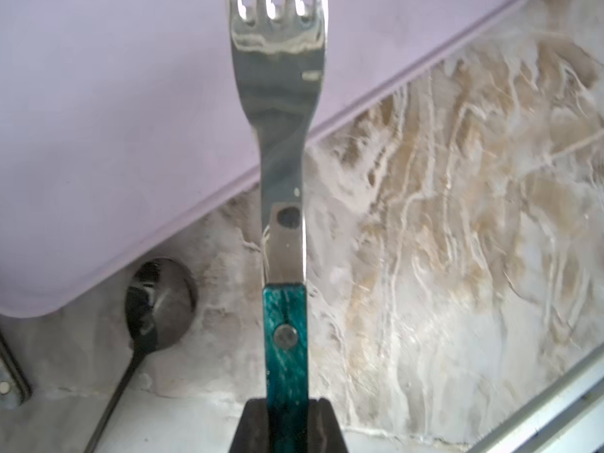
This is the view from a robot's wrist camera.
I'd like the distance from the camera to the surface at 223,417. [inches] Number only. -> 7.3
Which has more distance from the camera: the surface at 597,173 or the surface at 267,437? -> surface at 597,173
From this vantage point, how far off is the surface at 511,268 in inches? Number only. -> 8.3
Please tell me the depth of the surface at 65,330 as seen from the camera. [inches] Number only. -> 7.1
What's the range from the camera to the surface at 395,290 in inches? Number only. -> 7.9
